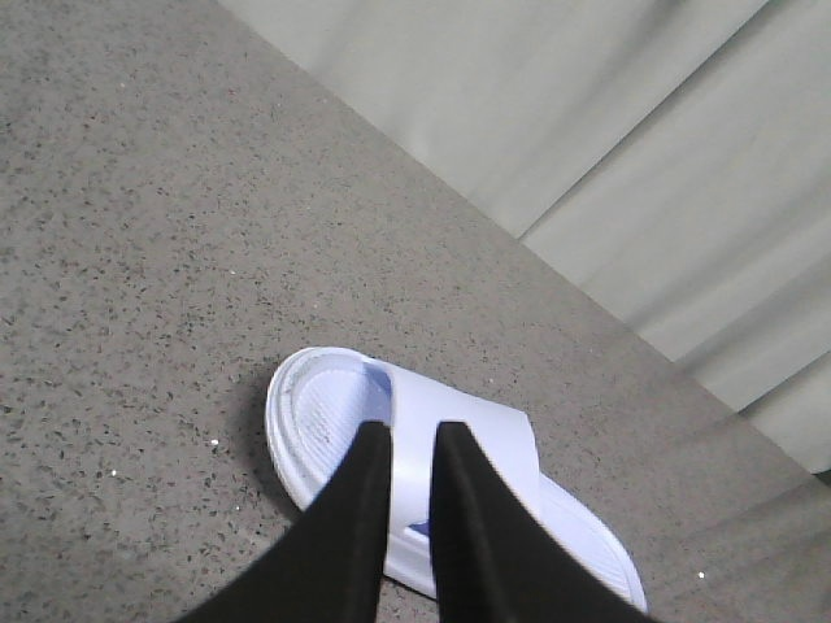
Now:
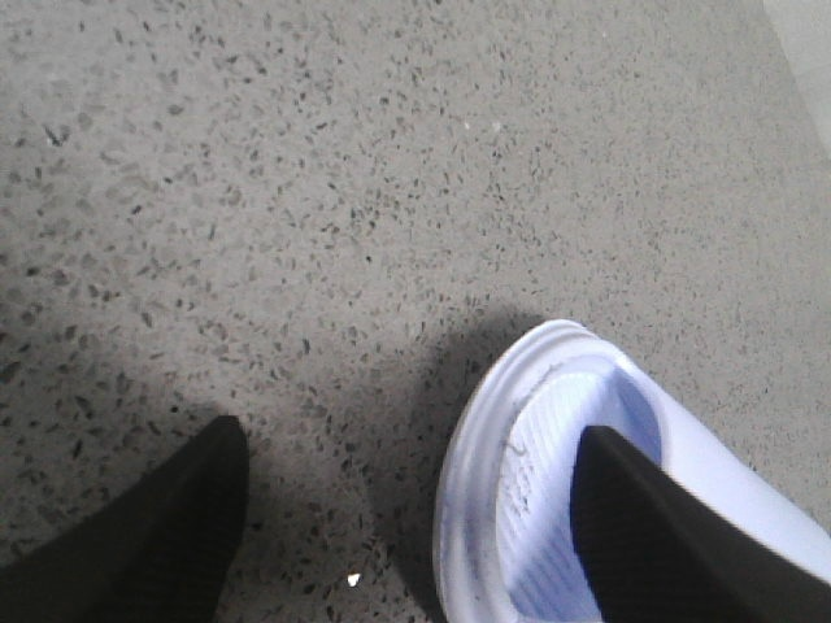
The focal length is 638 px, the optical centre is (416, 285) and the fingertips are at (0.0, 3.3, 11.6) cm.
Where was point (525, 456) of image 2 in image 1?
[317, 414]
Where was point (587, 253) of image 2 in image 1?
[340, 322]
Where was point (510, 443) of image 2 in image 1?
[299, 407]
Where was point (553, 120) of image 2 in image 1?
[289, 258]
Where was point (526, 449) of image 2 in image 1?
[316, 411]
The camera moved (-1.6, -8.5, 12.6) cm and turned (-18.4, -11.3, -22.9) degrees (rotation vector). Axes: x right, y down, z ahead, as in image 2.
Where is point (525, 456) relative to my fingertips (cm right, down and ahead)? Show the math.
In image 1: (317, 414)
Lens distortion: small
With the camera's turn undone = (317, 414) rotated by (18.4, 11.3, 22.9) degrees = (441, 188)
Shift in y = 188 - 456 = -268 px
Pixels from centre = 188 - 285 = -97 px
Depth = (focal length * move down - pixels from centre * move ahead) / shift = (638 * (-8.5) - (-97) * 12.6) / (-268) = (-5423 - (-1222.2)) / (-268) = -4200.8 / (-268) = 15.7 cm
Right of the camera = (x - centre x) * depth / focal length = (525 - 416) * 15.7 / 638 = 2.7 cm
Down from the camera = (y - centre y) * depth / focal length = (456 - 285) * 15.7 / 638 = 4.2 cm
Offset = (right, down, depth) - fingertips = (2.7, 4.2, 15.7) - (0.0, 3.3, 11.6) = (2.7, 0.9, 4.1) cm
Between the fingers? no
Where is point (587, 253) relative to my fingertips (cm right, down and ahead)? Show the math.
In image 1: (340, 322)
Lens distortion: small
With the camera's turn undone = (340, 322) rotated by (18.4, 11.3, 22.9) degrees = (497, 110)
Shift in y = 110 - 253 = -143 px
Pixels from centre = 110 - 285 = -175 px
Depth = (focal length * move down - pixels from centre * move ahead) / shift = (638 * (-8.5) - (-175) * 12.6) / (-143) = (-5423 - (-2205)) / (-143) = -3218 / (-143) = 22.5 cm
Right of the camera = (x - centre x) * depth / focal length = (587 - 416) * 22.5 / 638 = 6.0 cm
Down from the camera = (y - centre y) * depth / focal length = (253 - 285) * 22.5 / 638 = -1.1 cm
Offset = (right, down, depth) - fingertips = (6.0, -1.1, 22.5) - (0.0, 3.3, 11.6) = (6.0, -4.4, 10.9) cm
Between the fingers? no
